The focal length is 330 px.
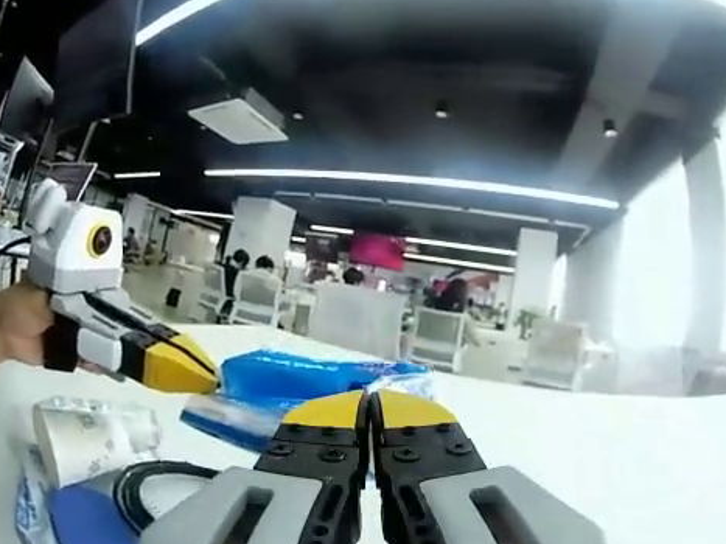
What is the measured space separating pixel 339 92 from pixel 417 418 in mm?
3371

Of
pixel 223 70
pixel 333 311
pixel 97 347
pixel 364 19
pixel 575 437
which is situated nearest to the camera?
pixel 97 347

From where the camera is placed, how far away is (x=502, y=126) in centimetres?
296.9

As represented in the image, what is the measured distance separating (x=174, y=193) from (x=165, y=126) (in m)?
1.246

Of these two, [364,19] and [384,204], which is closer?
[364,19]

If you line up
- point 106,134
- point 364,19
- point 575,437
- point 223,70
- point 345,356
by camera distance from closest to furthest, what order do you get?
point 575,437, point 345,356, point 364,19, point 223,70, point 106,134

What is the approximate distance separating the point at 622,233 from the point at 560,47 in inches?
125.34

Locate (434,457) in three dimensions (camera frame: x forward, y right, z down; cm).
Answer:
(7.0, 1.7, 4.5)

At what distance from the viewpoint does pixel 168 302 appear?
4.193 metres

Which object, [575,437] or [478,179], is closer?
[575,437]

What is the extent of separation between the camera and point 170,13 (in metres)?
1.545

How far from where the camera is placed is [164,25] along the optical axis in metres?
1.665

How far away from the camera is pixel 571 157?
10.356 feet

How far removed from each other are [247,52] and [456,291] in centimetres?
305.8

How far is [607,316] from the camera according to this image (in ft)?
12.119

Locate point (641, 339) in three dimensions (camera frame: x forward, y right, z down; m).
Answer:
(2.632, 3.064, 0.833)

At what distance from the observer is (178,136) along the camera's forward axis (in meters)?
4.095

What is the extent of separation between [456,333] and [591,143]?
2.552m

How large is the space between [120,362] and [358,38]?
9.039ft

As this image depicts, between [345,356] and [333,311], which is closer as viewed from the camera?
[345,356]

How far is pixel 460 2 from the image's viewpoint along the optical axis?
1600 millimetres

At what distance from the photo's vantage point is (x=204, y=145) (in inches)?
170.47

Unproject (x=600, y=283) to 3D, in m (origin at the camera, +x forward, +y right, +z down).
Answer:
(4.128, 3.652, 0.259)
